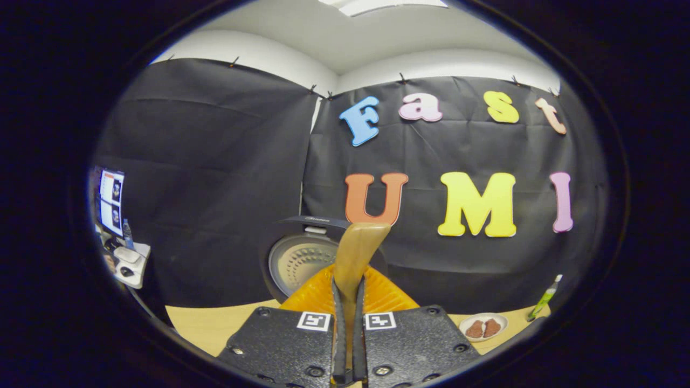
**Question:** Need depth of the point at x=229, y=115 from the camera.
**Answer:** The point at x=229, y=115 sits about 64.0 cm away.

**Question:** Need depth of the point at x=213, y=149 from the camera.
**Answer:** The point at x=213, y=149 sits about 61.0 cm away.

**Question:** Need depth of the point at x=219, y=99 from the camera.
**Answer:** The point at x=219, y=99 sits about 57.5 cm away.

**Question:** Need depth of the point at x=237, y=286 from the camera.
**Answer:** The point at x=237, y=286 sits about 64.6 cm away.

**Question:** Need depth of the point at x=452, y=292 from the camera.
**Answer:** The point at x=452, y=292 sits about 49.9 cm away.

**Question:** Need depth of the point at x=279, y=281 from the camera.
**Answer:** The point at x=279, y=281 sits about 24.5 cm away.

